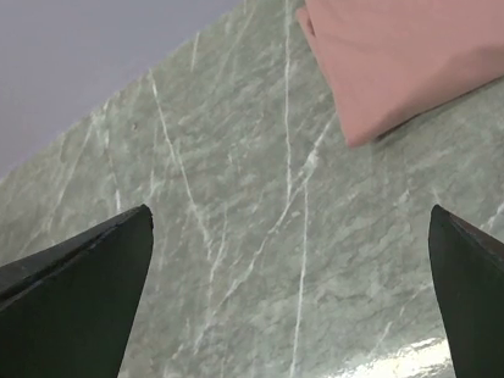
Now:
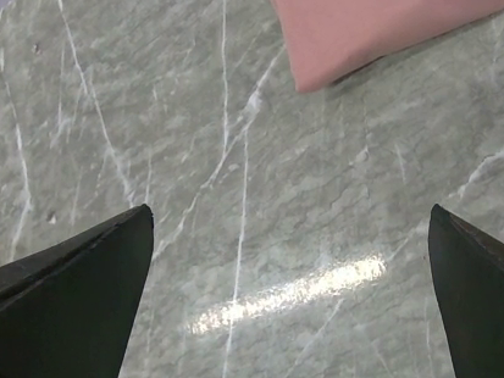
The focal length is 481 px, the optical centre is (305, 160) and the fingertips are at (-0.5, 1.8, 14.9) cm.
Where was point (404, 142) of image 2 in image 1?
[439, 183]
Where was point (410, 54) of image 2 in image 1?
[441, 111]
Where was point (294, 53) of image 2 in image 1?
[344, 115]
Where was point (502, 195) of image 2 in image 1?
out of view
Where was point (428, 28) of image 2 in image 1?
[454, 88]
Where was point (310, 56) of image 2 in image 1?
[357, 116]
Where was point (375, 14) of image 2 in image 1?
[408, 79]
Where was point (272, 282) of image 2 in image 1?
[330, 311]
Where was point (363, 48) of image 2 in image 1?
[399, 106]
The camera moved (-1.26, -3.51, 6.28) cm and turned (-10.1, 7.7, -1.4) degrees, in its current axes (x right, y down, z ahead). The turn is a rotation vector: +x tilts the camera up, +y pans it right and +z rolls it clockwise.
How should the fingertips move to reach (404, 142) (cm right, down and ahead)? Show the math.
In image 1: (439, 183)
Lens distortion: small
Corrected for the turn = (439, 183) rotated by (10.1, -7.7, 1.4) degrees = (372, 101)
Parallax in y = 101 − 142 = -41 px
Pixels from centre = 101 − 160 = -59 px
Depth = (focal length × move down − pixels from centre × move ahead) / parallax = (481 × (-3.51) − (-59) × 6.28) / (-41) = (-1688.31 − (-370.52)) / (-41) = -1317.79 / (-41) = 32.1 cm
Right of the camera = (x − centre x) × depth / focal length = (404 − 305) × 32.1 / 481 = 6.6 cm
Down from the camera = (y − centre y) × depth / focal length = (142 − 160) × 32.1 / 481 = -1.2 cm
Offset = (right, down, depth) − fingertips = (6.6, -1.2, 32.1) − (-0.5, 1.8, 14.9) = (7.1, -3.0, 17.2) cm
Between the fingers? no
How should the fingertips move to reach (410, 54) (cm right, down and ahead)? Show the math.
In image 1: (441, 111)
Lens distortion: small
Corrected for the turn = (441, 111) rotated by (10.1, -7.7, 1.4) degrees = (379, 28)
Parallax in x = 379 − 410 = -31 px
Pixels from centre = 379 − 305 = 74 px
Depth = (focal length × move right − pixels from centre × move ahead) / parallax = (481 × (-1.26) − 74 × 6.28) / (-31) = (-606.06 − 464.72) / (-31) = -1070.78 / (-31) = 34.5 cm
Right of the camera = (x − centre x) × depth / focal length = (410 − 305) × 34.5 / 481 = 7.5 cm
Down from the camera = (y − centre y) × depth / focal length = (54 − 160) × 34.5 / 481 = -7.6 cm
Offset = (right, down, depth) − fingertips = (7.5, -7.6, 34.5) − (-0.5, 1.8, 14.9) = (8.0, -9.4, 19.6) cm
Between the fingers? no
